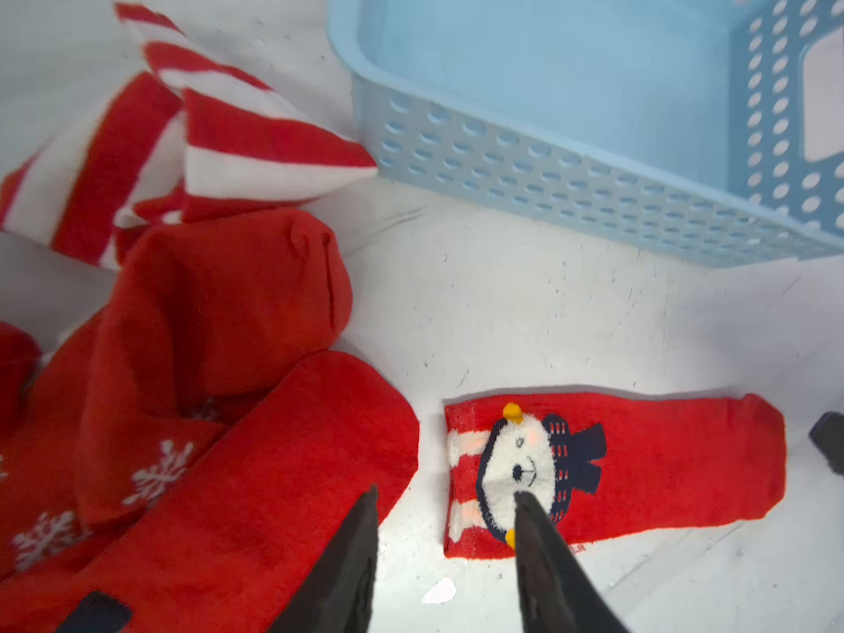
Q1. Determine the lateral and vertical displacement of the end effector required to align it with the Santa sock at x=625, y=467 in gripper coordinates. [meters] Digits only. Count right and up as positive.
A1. 0.107, -0.090

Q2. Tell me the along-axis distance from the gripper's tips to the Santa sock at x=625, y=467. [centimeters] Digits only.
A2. 9.1

